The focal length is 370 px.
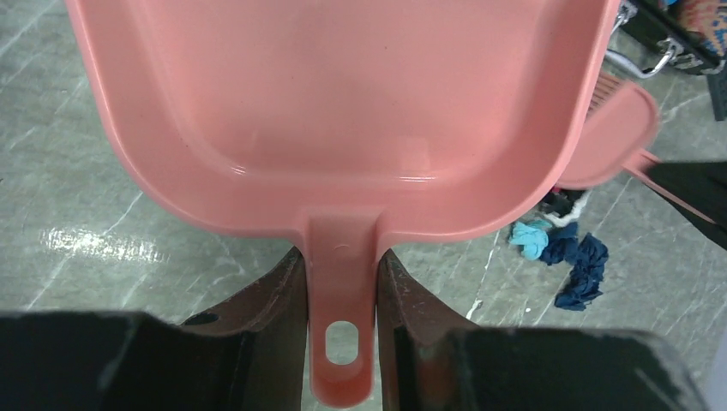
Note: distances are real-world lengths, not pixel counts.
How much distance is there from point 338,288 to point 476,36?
9.7 cm

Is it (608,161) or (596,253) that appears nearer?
(608,161)

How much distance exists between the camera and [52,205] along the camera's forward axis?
23.2 centimetres

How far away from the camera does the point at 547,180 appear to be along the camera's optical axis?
0.113 metres

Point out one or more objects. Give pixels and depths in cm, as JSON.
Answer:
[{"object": "pink dustpan", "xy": [343, 112], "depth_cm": 13.1}]

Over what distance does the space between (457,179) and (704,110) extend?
23.25 inches

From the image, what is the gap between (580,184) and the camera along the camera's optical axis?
0.327m

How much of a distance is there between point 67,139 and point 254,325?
238 millimetres

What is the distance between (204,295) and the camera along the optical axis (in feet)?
0.917

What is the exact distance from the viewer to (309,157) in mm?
139

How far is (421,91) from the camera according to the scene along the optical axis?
0.419 feet

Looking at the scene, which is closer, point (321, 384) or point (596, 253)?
point (321, 384)

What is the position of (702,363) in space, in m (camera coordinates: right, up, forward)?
(0.591, -0.271, 0.638)

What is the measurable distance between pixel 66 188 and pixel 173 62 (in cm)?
17.1

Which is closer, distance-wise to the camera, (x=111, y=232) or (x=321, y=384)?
(x=321, y=384)

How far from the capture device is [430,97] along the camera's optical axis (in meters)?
0.129

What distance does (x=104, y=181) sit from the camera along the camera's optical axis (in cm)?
24.1

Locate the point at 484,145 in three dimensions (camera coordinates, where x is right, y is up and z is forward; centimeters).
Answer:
(4.5, 2.3, 13.5)
